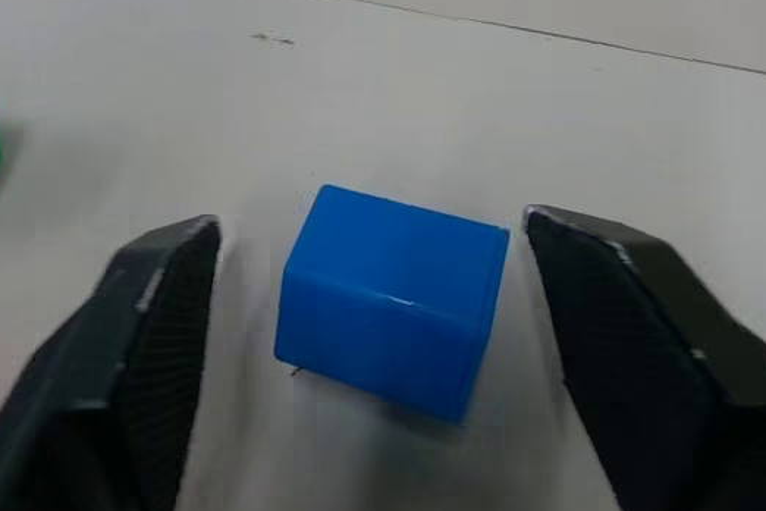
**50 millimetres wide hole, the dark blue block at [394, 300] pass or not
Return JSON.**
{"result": true}

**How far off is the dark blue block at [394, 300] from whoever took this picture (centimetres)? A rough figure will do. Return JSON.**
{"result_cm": 8}

